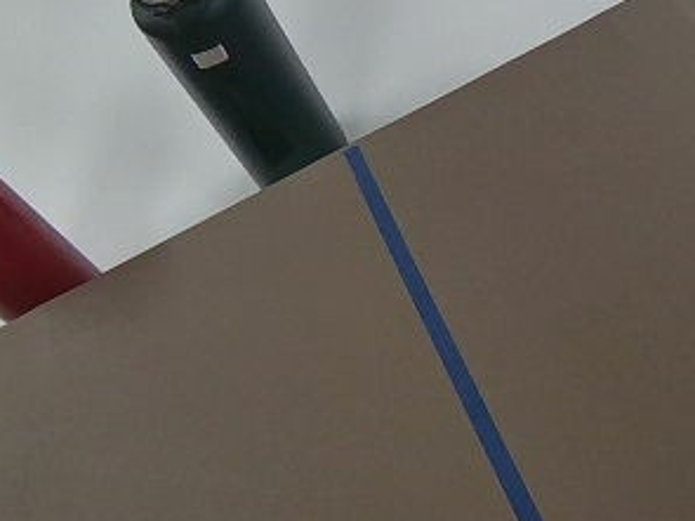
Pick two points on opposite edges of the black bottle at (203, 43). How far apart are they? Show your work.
Real size ≈ 6.6 cm
Edges: (167, 65), (266, 6)
Size in the image = √((266 − 167)² + (65 − 6)²) = 115 px
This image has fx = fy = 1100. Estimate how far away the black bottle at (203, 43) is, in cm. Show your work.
Distance from the camera = focal length × real size / size in the image = 1100 × 6.6 / 115 = 63.1 cm
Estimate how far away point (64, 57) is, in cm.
89.7
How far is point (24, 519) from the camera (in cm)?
56.4
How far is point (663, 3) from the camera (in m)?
0.64
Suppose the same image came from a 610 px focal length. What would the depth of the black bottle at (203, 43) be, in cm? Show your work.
Distance from the camera = focal length × real size / size in the image = 610 × 6.6 / 115 = 35.0 cm
